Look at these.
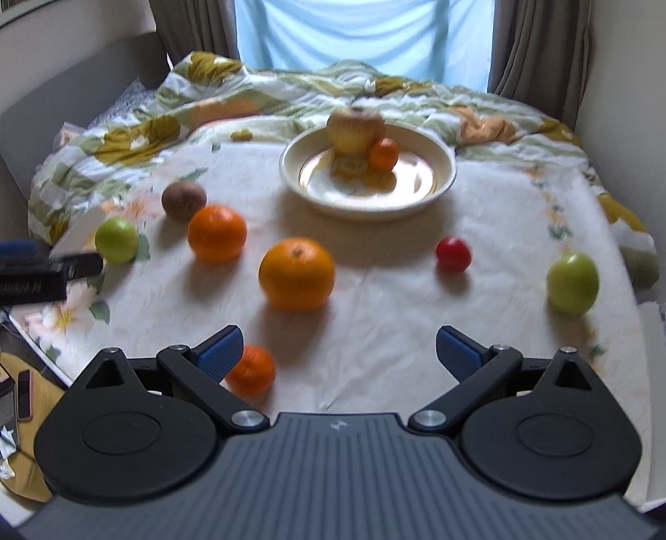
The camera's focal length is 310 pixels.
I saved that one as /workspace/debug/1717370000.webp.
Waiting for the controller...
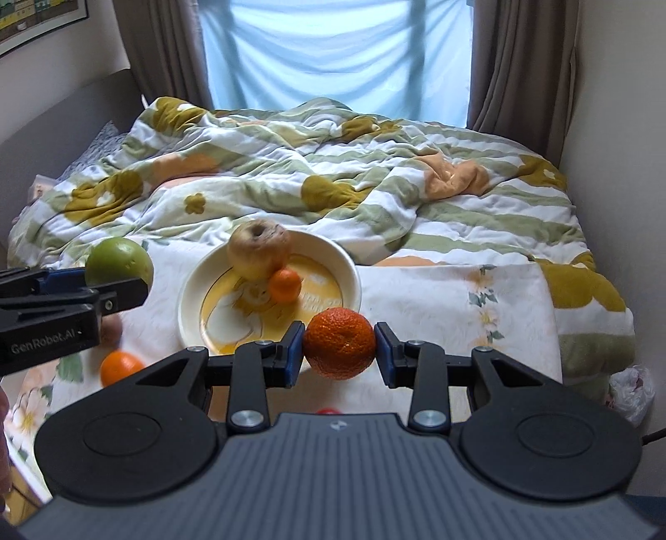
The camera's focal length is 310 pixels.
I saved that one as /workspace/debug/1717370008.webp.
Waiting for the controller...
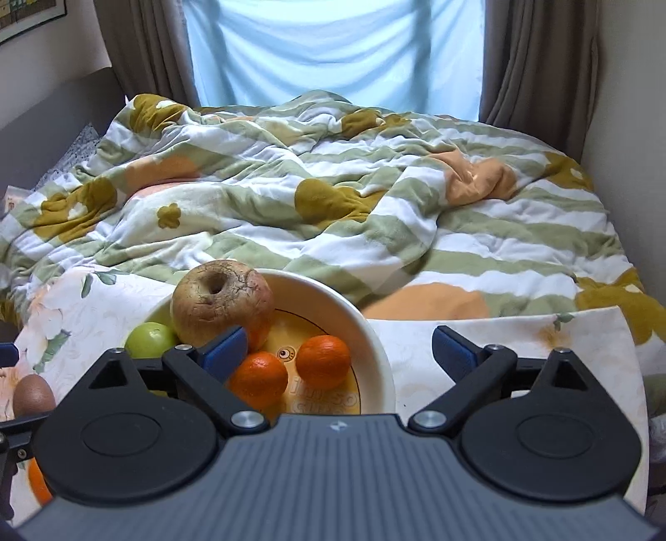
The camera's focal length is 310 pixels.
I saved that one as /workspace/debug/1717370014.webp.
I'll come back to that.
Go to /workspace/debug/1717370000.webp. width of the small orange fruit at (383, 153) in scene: 33 mm
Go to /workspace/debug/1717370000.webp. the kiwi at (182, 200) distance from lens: 300 mm
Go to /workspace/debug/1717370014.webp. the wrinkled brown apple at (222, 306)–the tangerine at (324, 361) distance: 69 mm
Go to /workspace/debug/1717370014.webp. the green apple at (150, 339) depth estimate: 170 mm
